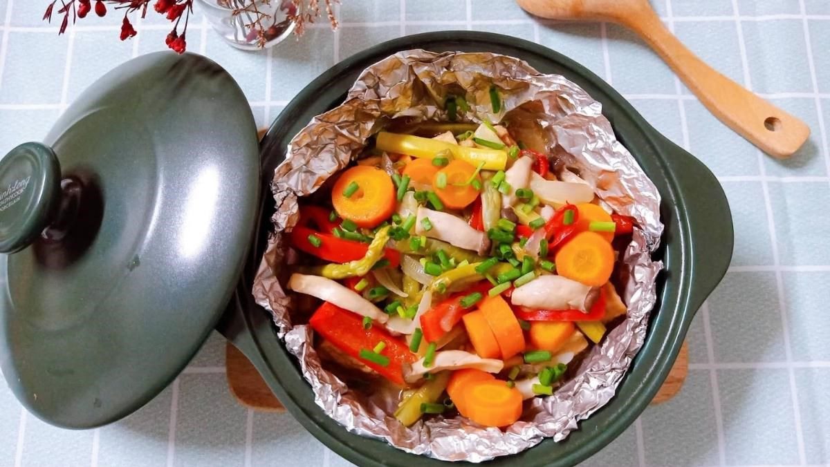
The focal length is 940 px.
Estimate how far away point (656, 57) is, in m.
0.53
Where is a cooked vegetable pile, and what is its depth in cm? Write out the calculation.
Pixel: (457, 269)
Endpoints: (290, 240), (619, 297)
Span in pixels = √((619 - 290)² + (297 - 240)²) = 334 px
True span ≈ 16.2 cm
Depth = focal length × true span / span in pixels = 940 × 16.2 / 334 = 45.6 cm
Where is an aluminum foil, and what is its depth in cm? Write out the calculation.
Pixel: (568, 153)
Endpoints: (436, 53), (512, 451)
Span in pixels = √((512 - 436)² + (451 - 53)²) = 405 px
True span ≈ 19.2 cm
Depth = focal length × true span / span in pixels = 940 × 19.2 / 405 = 44.6 cm
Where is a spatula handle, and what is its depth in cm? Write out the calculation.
Pixel: (723, 91)
Endpoints: (626, 15), (796, 149)
Span in pixels = √((796 - 626)² + (149 - 15)²) = 216 px
True span ≈ 11.9 cm
Depth = focal length × true span / span in pixels = 940 × 11.9 / 216 = 51.8 cm
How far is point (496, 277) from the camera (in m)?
0.46
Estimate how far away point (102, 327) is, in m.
0.41
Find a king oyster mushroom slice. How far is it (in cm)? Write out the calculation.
Pixel: (452, 364)
Endpoints: (403, 368), (503, 362)
Span in pixels = √((503 - 403)² + (368 - 362)²) = 100 px
True span ≈ 4.7 cm
Depth = focal length × true span / span in pixels = 940 × 4.7 / 100 = 44.2 cm
